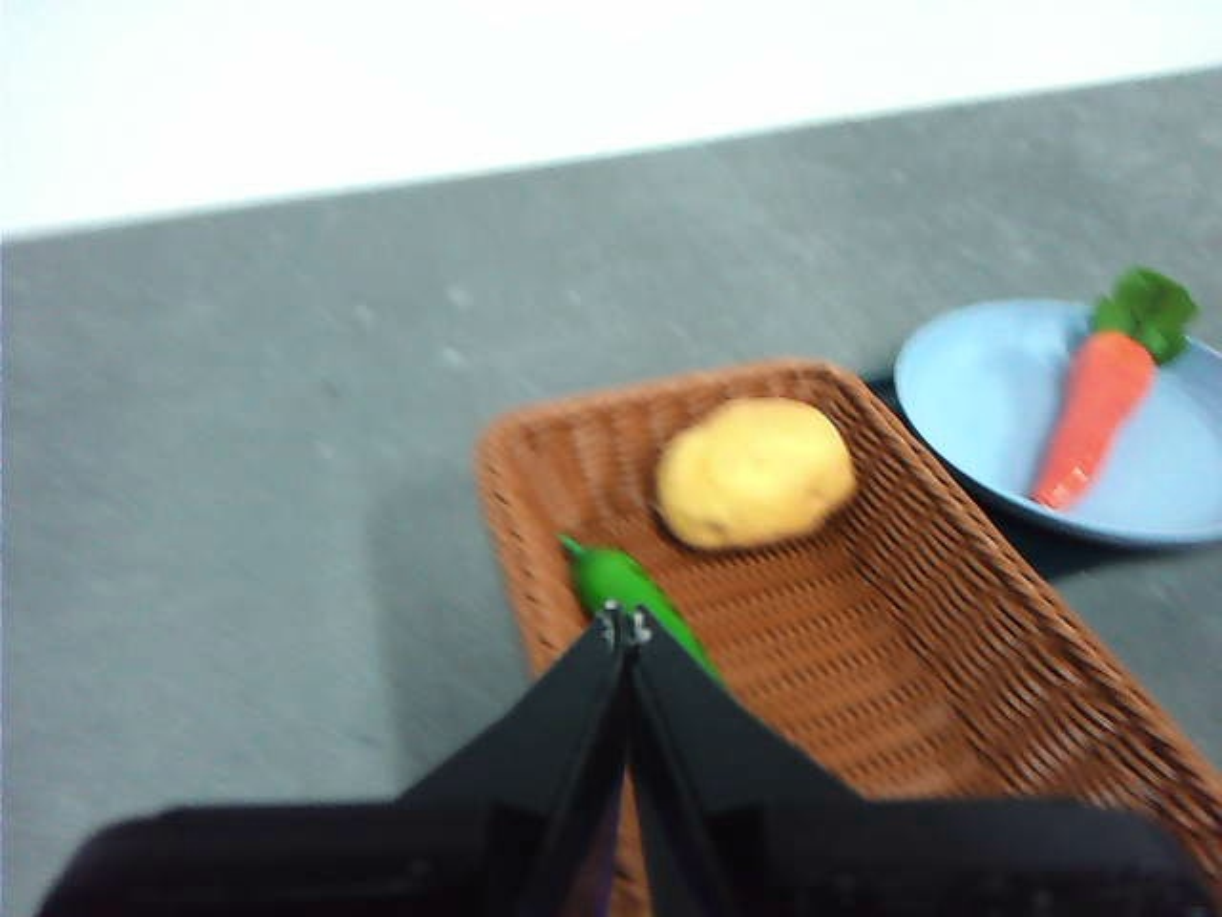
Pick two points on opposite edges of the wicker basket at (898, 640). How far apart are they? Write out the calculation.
Real size ≈ 27.4 cm
Edge pixels: (481, 443), (1142, 690)
Apparent size = √((1142 − 481)² + (690 − 443)²) = 706 px
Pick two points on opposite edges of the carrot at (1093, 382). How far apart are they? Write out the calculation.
Real size ≈ 4.6 cm
Edge pixels: (1069, 366), (1134, 410)
Apparent size = √((1134 − 1069)² + (410 − 366)²) = 78 px
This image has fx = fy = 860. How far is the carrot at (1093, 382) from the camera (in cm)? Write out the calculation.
Depth = focal length × real size ÷ apparent size = 860 × 4.6 ÷ 78 = 50.7 cm
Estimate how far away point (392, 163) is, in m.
0.725
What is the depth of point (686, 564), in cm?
40.4
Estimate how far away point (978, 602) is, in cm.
34.3
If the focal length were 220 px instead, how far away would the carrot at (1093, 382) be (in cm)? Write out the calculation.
Depth = focal length × real size ÷ apparent size = 220 × 4.6 ÷ 78 = 13.0 cm
